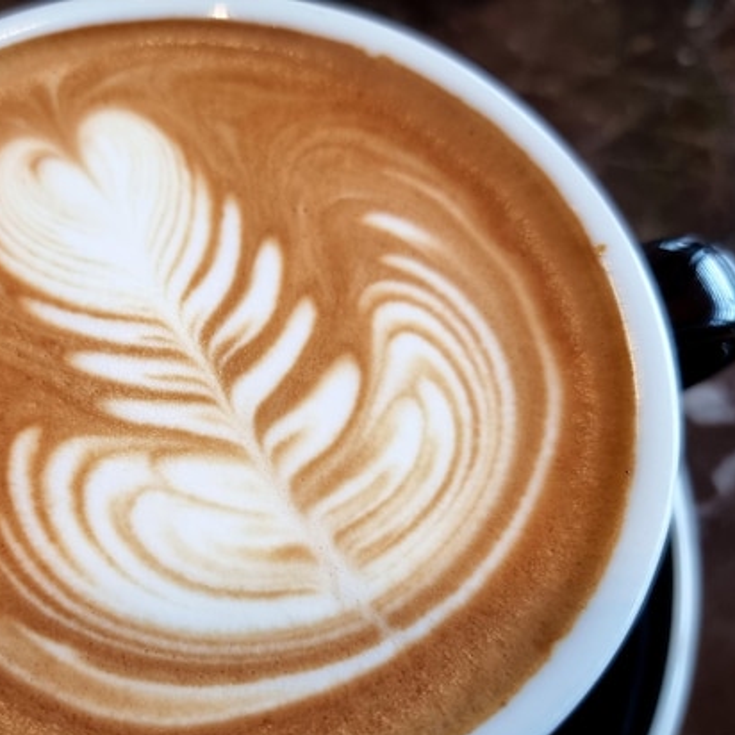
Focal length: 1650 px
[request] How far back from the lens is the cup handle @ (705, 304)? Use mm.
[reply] 184 millimeters from the camera.
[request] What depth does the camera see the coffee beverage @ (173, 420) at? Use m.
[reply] Somewhere near 0.171 meters.
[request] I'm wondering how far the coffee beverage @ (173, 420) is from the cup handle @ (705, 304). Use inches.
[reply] Around 2.4 inches, point to point.
